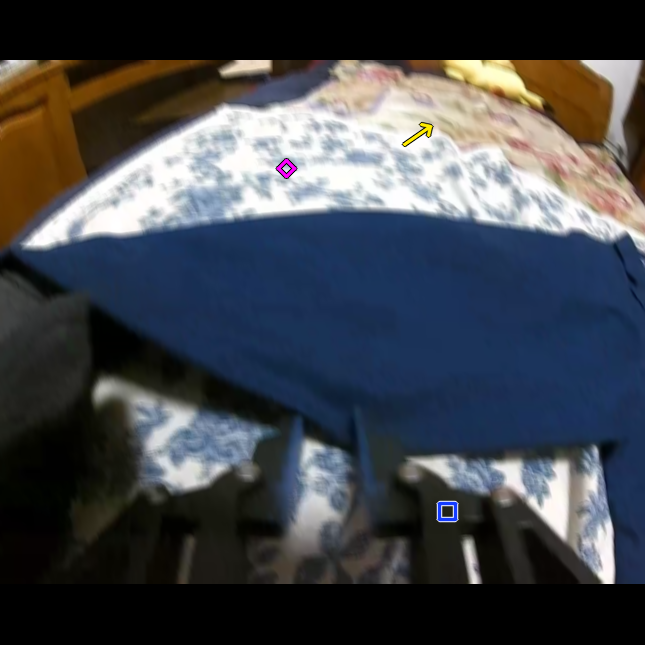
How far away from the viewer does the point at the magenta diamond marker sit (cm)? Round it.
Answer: It's 23 cm away.
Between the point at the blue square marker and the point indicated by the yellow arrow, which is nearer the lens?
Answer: Pretty sure it's the point at the blue square marker.
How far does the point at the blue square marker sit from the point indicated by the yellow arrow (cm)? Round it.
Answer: Somewhere around 52 cm.
